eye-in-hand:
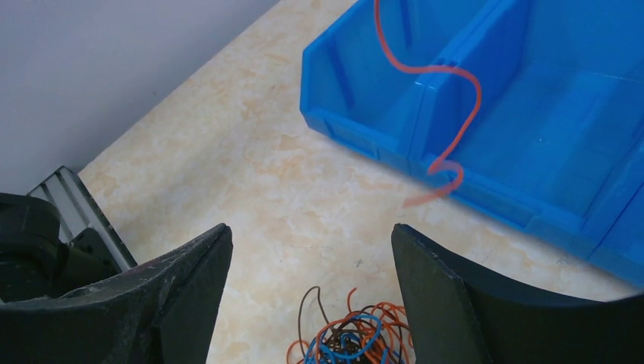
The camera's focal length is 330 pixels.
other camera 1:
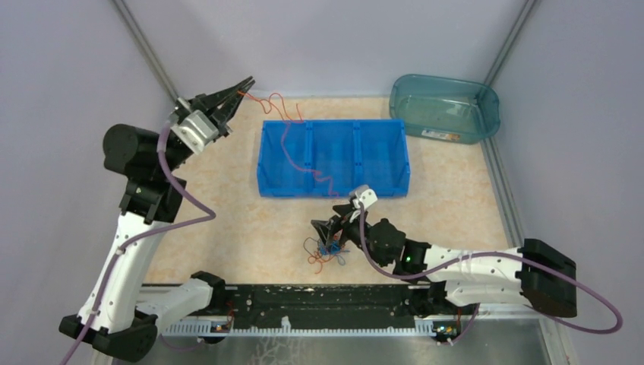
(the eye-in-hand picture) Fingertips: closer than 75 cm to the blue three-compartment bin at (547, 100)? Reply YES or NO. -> YES.
